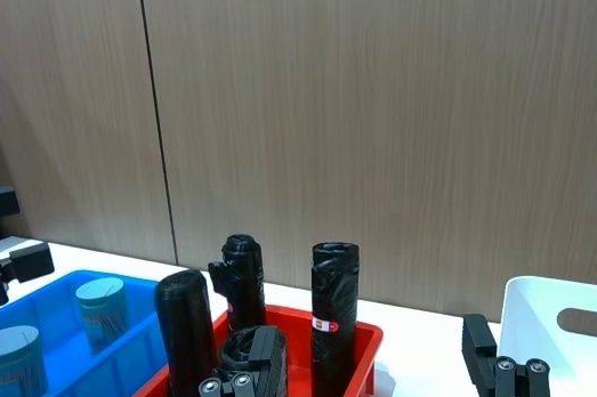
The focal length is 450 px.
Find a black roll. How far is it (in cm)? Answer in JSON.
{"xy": [333, 258], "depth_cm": 41.8}
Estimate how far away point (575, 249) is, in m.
0.538
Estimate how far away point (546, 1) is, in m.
0.470
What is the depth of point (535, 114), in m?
0.507
